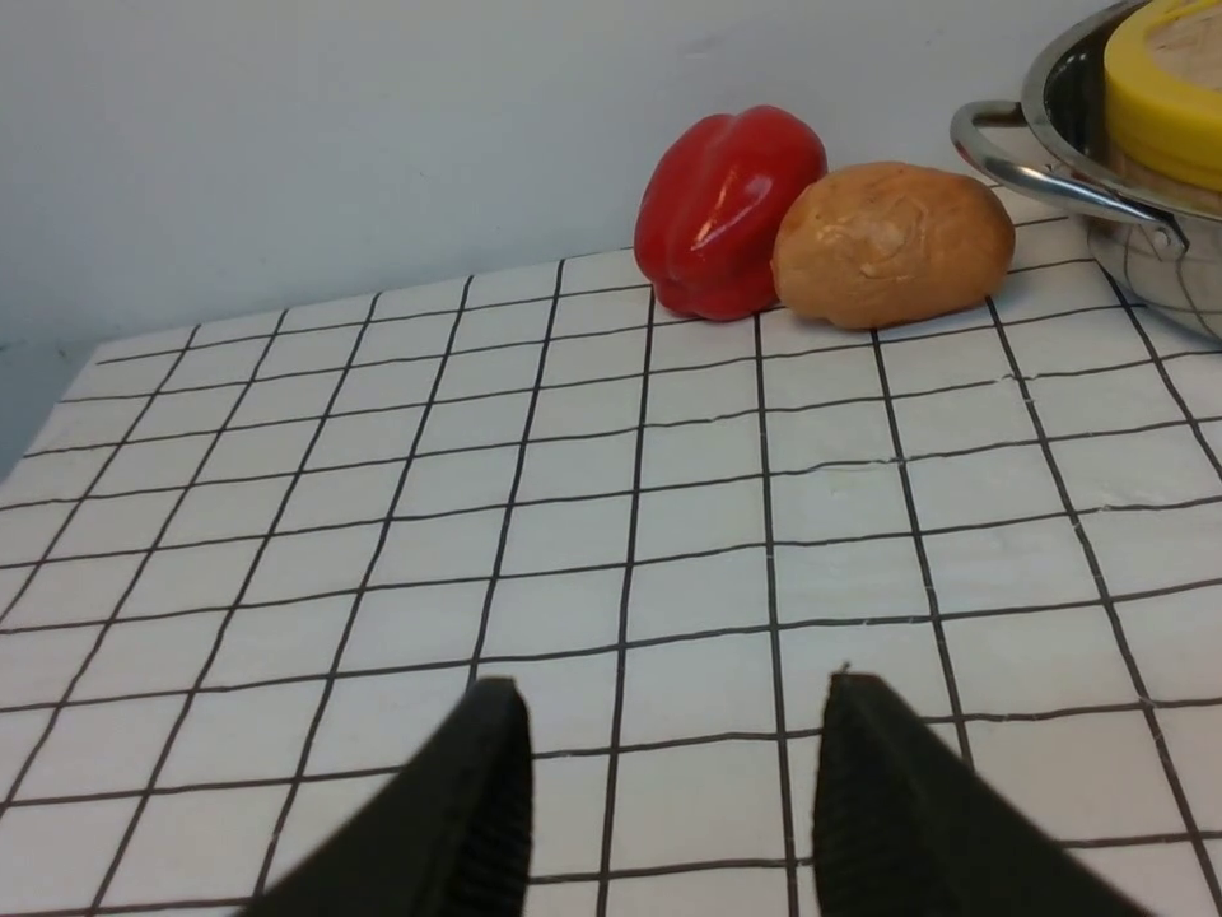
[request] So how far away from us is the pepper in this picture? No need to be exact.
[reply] The pepper has a depth from the camera of 45 centimeters.
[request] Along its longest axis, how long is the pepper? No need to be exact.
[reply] From one end to the other, the pepper is roughly 9 centimeters.
